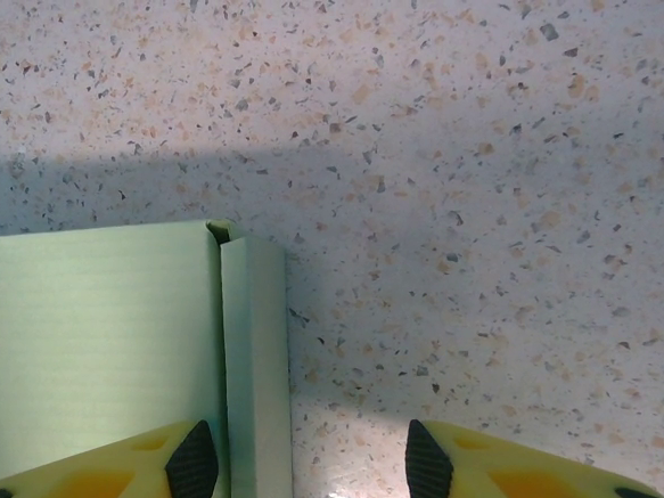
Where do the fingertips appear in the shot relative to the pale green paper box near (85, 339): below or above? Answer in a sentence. The fingertips appear below the pale green paper box near (85, 339) in the shot.
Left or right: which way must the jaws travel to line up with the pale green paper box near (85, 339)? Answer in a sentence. To center on the pale green paper box, the arm must translate left.
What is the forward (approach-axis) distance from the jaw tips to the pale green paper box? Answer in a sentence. The remaining forward travel before the fingers are even with the pale green paper box is 16 millimetres.
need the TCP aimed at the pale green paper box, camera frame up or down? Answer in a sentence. To point right at the pale green paper box, the image-frame shift for the gripper is up.
